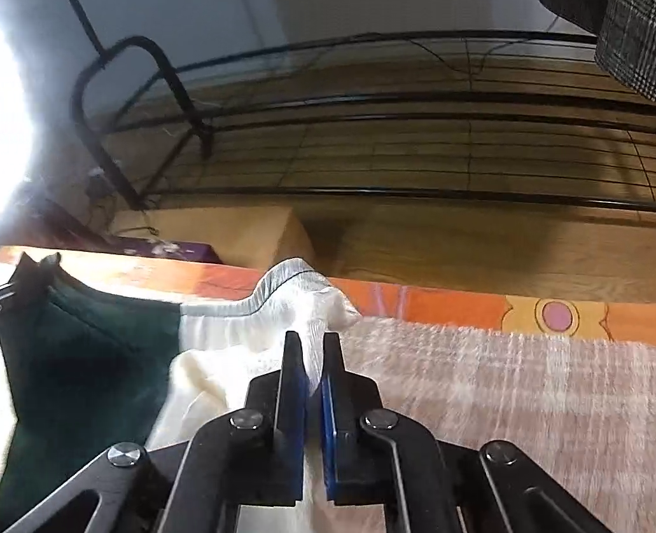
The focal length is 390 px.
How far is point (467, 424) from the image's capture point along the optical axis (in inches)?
6.41

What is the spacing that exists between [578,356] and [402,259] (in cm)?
48.9

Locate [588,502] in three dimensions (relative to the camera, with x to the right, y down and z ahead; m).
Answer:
(0.116, 0.106, 0.121)

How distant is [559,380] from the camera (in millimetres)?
161

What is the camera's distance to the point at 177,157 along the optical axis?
3.138 ft

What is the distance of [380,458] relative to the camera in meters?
0.08

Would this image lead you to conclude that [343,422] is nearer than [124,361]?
Yes

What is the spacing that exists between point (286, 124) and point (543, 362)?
0.83m

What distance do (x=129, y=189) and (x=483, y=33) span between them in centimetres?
79.7

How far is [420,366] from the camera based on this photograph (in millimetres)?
186

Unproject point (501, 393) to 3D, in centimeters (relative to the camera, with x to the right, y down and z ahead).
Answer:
(8.2, 6.1, 16.6)

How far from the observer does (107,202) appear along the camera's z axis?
940mm

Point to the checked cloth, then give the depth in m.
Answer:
(585, 401), 0.150 m

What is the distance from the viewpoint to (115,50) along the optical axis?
0.68 metres

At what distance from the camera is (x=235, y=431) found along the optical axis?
0.267ft

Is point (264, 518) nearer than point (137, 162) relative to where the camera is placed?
Yes

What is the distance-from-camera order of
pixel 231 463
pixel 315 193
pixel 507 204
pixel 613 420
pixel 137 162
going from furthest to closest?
pixel 137 162
pixel 315 193
pixel 507 204
pixel 613 420
pixel 231 463

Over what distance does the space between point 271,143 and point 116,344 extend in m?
0.74
